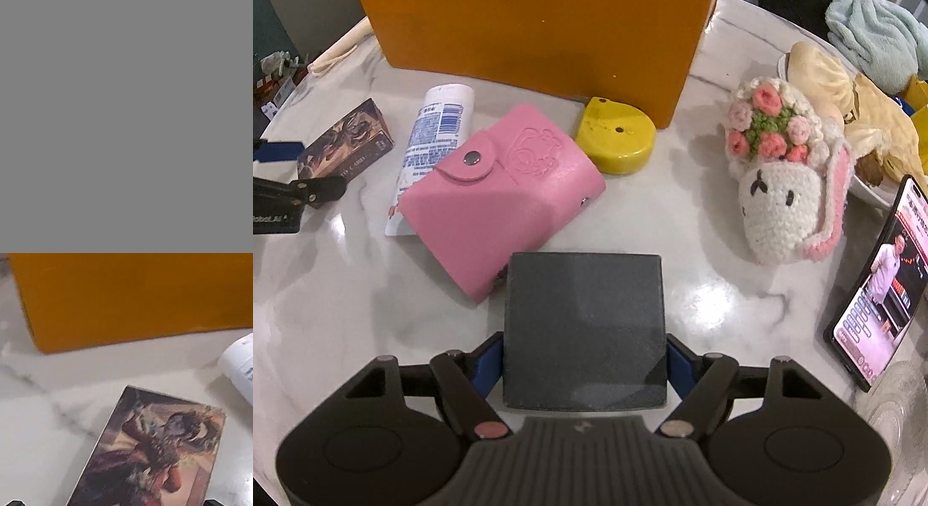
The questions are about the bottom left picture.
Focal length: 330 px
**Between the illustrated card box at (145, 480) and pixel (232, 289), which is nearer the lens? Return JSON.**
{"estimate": "illustrated card box at (145, 480)"}

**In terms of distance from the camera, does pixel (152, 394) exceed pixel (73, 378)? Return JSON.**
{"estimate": false}

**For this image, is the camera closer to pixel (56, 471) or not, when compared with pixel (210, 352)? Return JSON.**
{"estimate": true}

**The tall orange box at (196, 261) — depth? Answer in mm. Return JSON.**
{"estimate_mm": 198}

